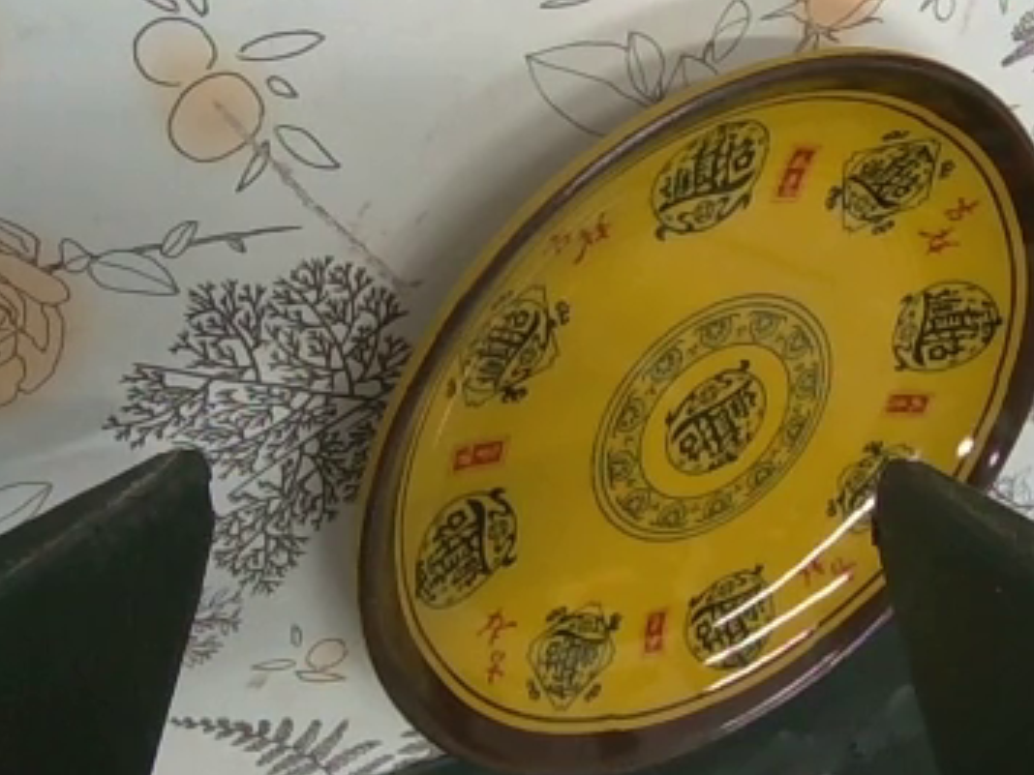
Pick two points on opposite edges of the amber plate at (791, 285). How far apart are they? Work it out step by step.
True span ≈ 14.5 cm
Edge pixels: (447, 747), (961, 76)
Apparent span = sqrt((961 - 447)^2 + (747 - 76)^2) = 845 px
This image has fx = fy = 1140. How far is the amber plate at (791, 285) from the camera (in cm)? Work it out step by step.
Distance from the camera = focal length * true span / apparent span = 1140 * 14.5 / 845 = 19.6 cm
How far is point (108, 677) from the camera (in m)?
0.117
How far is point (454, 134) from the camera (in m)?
0.166
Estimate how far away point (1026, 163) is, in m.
0.204
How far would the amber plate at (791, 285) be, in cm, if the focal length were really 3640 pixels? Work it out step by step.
Distance from the camera = focal length * true span / apparent span = 3640 * 14.5 / 845 = 62.5 cm
